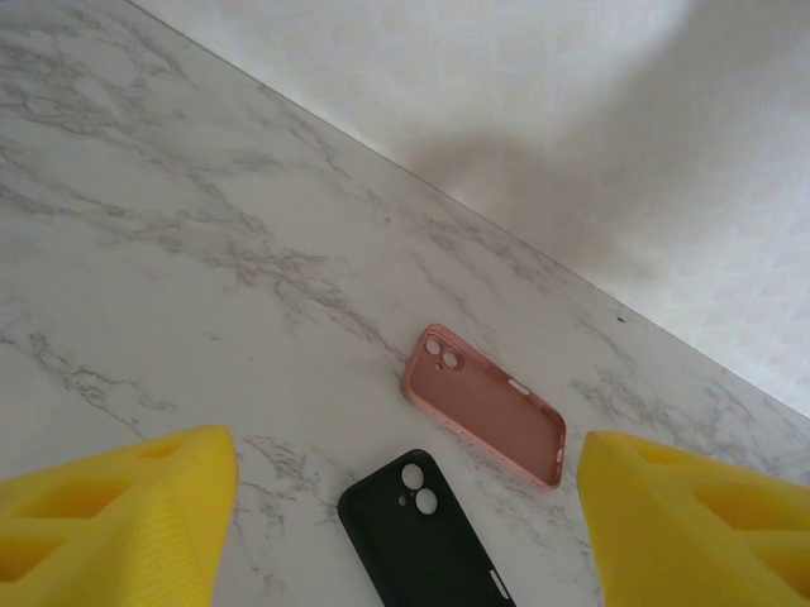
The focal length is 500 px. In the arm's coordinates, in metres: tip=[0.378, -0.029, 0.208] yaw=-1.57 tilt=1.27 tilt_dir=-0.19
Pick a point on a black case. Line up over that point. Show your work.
Black case: pixel (424, 538)
Going straight down, the gripper lands at: (182, 600)
Gap right in the image ≈ 0.131 m
Gap up in the image ≈ 0.046 m
Image right, in the arm's axes = (cos(yaw), sin(yaw)) = (cos(-1.57), sin(-1.57)) = (0.001, -1.000)
Image up, in the arm's axes = (-sin(yaw), cos(yaw)) = (1.000, 0.001)
Move = gap right × image right + gap up × image up = 0.131 × (0.001, -1.000) + 0.046 × (1.000, 0.001) = (0.046, -0.131) m
Target = tip + move = (0.378, -0.029) + (0.046, -0.131) = (0.424, -0.160) m
Length of the move = √(0.046² + (-0.131)²) = 0.139 m
Lined up before the move (within 0.02 m)? 0.139 ≥ 0.02, so no
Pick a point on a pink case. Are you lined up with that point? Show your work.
Pink case: pixel (484, 405)
Going straight down, the gripper lands at: (182, 600)
Gap right in the image ≈ 0.187 m
Gap up in the image ≈ 0.153 m
Image right, in the arm's axes = (cos(yaw), sin(yaw)) = (cos(-1.57), sin(-1.57)) = (0.001, -1.000)
Image up, in the arm's axes = (-sin(yaw), cos(yaw)) = (1.000, 0.001)
Move = gap right × image right + gap up × image up = 0.187 × (0.001, -1.000) + 0.153 × (1.000, 0.001) = (0.153, -0.187) m
Target = tip + move = (0.378, -0.029) + (0.153, -0.187) = (0.531, -0.216) m
Length of the move = √(0.153² + (-0.187)²) = 0.242 m
Lined up (within 0.02 m)? 0.242 ≥ 0.02, so no
